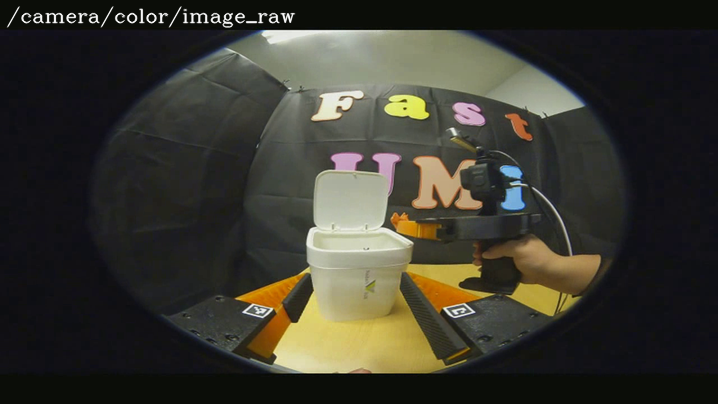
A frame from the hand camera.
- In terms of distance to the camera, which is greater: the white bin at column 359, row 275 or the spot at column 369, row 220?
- the spot at column 369, row 220
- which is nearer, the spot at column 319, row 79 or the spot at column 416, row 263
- the spot at column 416, row 263
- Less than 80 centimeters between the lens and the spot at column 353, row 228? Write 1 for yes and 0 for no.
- 1
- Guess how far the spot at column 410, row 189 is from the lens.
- 75 centimeters
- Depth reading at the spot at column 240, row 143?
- 69 centimeters
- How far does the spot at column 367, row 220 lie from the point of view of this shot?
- 48 centimeters
